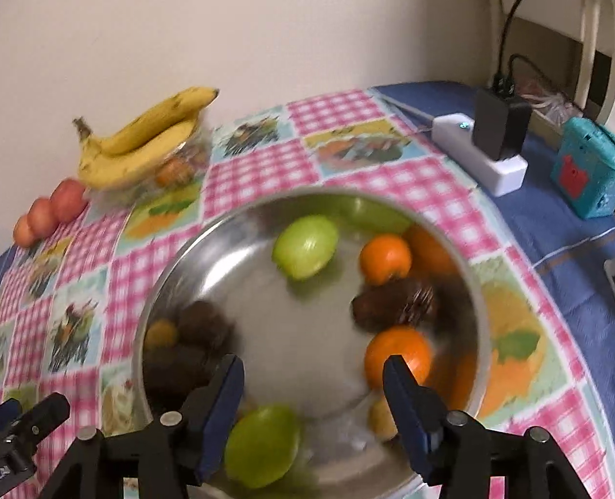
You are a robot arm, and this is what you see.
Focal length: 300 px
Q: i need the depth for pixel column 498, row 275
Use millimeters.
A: 192 millimeters
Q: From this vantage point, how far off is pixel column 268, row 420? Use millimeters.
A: 138 millimeters
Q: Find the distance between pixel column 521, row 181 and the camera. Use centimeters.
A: 24.1 centimeters
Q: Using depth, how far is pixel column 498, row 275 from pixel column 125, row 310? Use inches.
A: 12.9 inches
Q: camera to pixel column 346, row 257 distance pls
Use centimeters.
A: 22.7 centimeters
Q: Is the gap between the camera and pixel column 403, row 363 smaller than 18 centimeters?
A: yes
